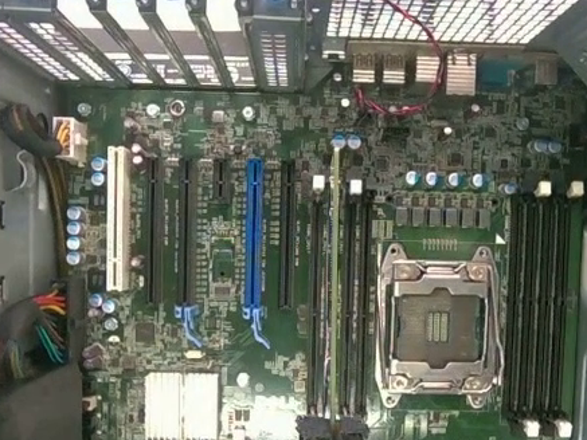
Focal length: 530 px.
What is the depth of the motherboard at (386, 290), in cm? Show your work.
True size ≈ 30.6 cm
Edge pixels: (89, 298), (576, 286)
Apparent size = sqrt((576 - 89)^2 + (298 - 286)^2) = 487 px
Depth = focal length * true size / apparent size = 530 * 30.6 / 487 = 33.3 cm
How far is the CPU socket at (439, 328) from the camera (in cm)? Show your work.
True size ≈ 8.3 cm
Edge pixels: (439, 262), (439, 393)
Apparent size = 393 - 262 = 131 px
Depth = focal length * true size / apparent size = 530 * 8.3 / 131 = 33.6 cm
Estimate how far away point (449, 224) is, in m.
0.329
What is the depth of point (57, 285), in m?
0.305
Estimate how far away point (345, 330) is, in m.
0.333
